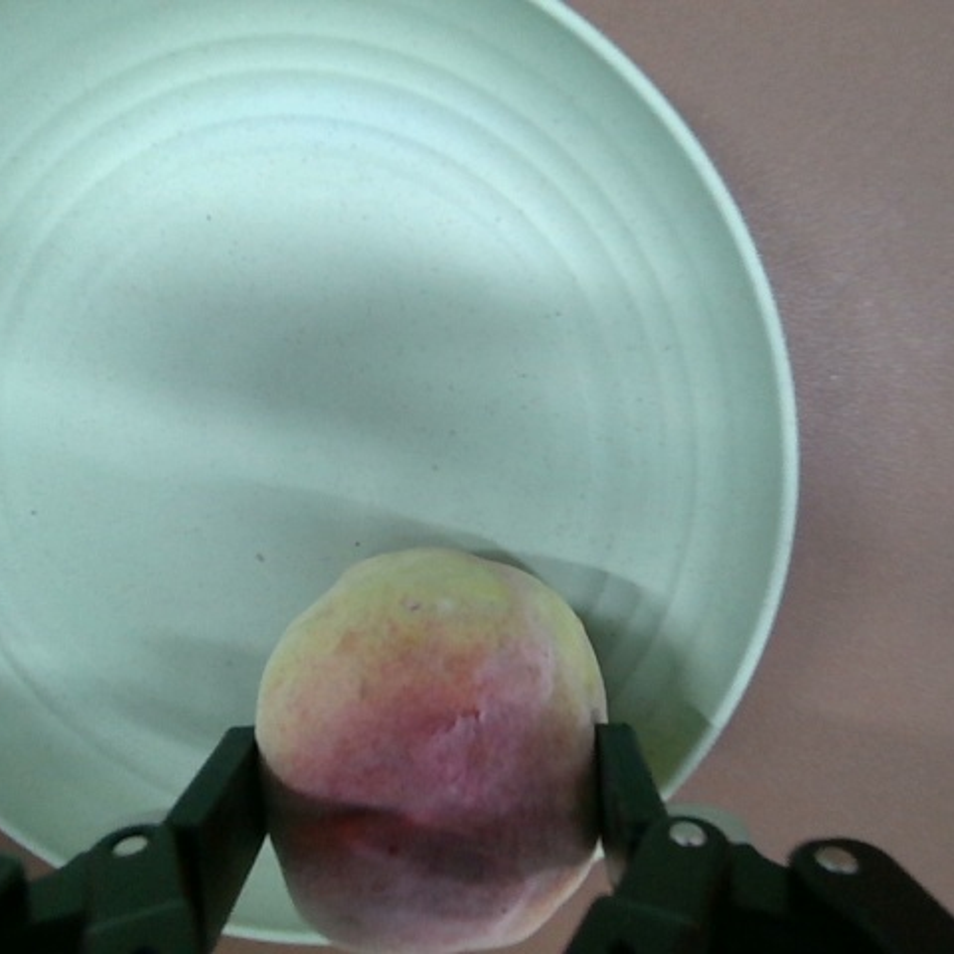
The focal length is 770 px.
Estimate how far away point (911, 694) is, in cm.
17.8
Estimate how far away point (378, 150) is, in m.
0.167
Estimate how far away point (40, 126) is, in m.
0.168
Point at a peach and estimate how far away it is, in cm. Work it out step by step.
Location: (430, 706)
Edge pixels: (263, 751), (593, 751)
Apparent span = 593 - 263 = 330 px
True span ≈ 6.0 cm
Depth = focal length * true span / apparent span = 770 * 6.0 / 330 = 14.0 cm
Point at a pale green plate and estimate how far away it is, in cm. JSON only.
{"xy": [241, 297], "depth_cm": 17.7}
